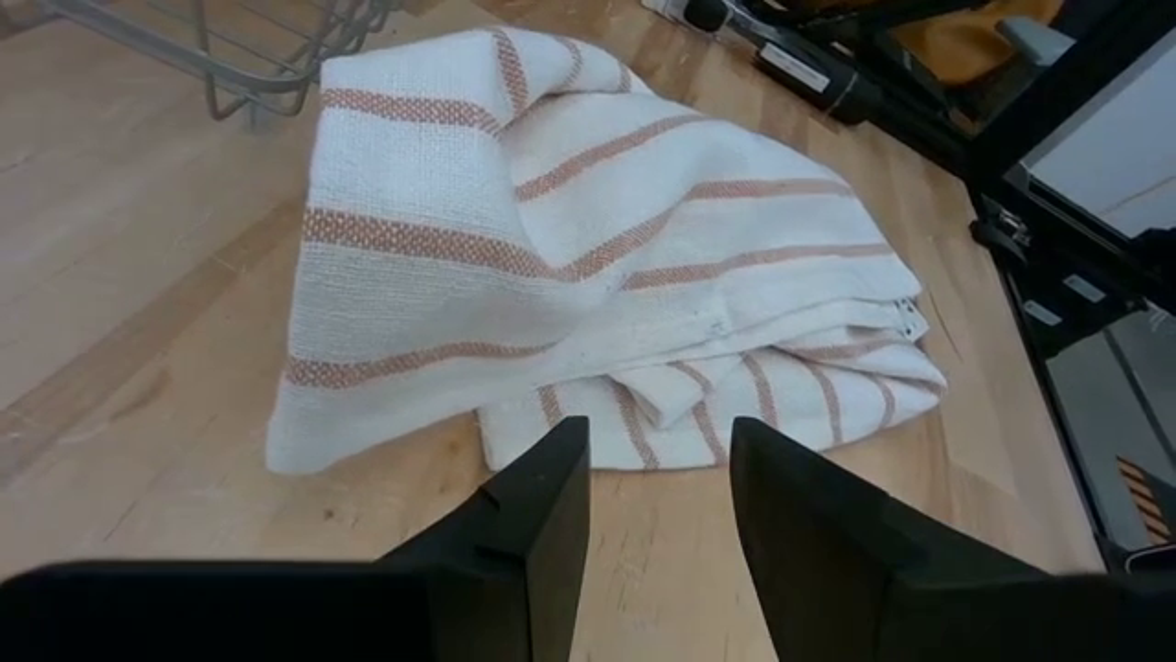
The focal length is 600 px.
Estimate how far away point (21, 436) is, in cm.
14.3
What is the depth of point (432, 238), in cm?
12.6
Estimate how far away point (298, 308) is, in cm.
12.1
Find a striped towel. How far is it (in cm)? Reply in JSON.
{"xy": [585, 256], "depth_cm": 17.1}
